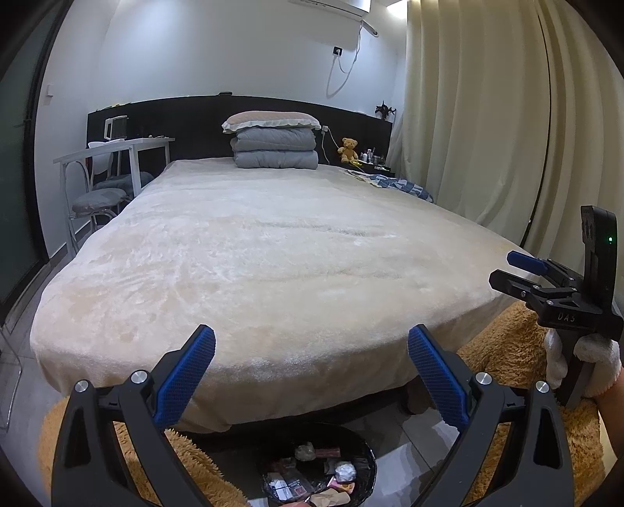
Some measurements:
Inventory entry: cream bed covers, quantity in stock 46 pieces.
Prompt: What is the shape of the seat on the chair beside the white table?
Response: Round

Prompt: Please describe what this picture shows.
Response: The picture shows a bedroom with a large bed under a cream cover, seen from behind a gripper's two jaws, with a second hand-held gripper at the right.

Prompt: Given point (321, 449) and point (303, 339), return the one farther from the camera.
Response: Point (321, 449)

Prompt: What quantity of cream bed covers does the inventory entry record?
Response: The entry records 46 pieces.

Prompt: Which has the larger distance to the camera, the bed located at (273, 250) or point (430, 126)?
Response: Point (430, 126)

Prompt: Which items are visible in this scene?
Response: Bed, pillow, folded bedding, teddy bear, curtains, table, chairs, bin, grippers

